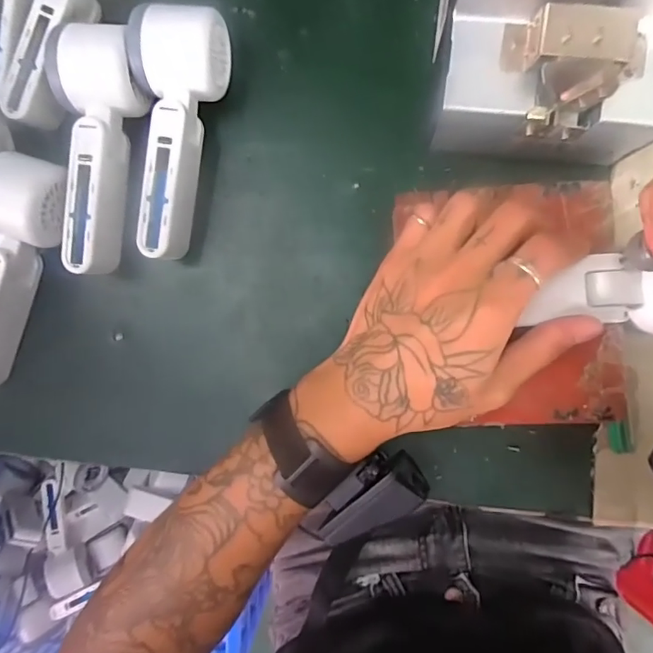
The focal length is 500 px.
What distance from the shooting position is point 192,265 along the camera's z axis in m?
0.361

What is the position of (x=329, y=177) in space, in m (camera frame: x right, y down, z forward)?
(0.002, -0.107, 0.349)

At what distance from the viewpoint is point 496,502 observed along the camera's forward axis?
0.345 meters

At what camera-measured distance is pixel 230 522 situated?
11.48 inches

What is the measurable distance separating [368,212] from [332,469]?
175 millimetres

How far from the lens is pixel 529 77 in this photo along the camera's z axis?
25.8cm

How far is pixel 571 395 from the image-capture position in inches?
11.81

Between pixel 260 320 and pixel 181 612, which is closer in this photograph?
pixel 181 612

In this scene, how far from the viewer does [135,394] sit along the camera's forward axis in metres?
0.367

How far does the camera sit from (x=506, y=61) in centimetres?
25.8

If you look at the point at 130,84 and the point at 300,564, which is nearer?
the point at 130,84

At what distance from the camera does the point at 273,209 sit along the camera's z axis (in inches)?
13.82

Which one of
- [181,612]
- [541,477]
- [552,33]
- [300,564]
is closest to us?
[552,33]

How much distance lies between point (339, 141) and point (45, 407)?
11.25 inches

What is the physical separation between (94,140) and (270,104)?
123 mm

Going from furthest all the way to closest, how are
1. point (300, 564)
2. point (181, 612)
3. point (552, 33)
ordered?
1. point (300, 564)
2. point (181, 612)
3. point (552, 33)

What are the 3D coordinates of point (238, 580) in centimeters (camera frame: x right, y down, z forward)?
(-5.1, 14.6, 30.1)

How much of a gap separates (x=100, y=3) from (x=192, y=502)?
350 mm

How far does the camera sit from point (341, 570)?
0.466m

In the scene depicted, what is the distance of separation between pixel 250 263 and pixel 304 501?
16.5cm

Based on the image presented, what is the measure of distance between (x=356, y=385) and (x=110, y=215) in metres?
0.209

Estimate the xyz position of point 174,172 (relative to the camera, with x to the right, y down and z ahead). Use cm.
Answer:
(-9.9, -10.1, 31.8)

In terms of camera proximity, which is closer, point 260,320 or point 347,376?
point 347,376
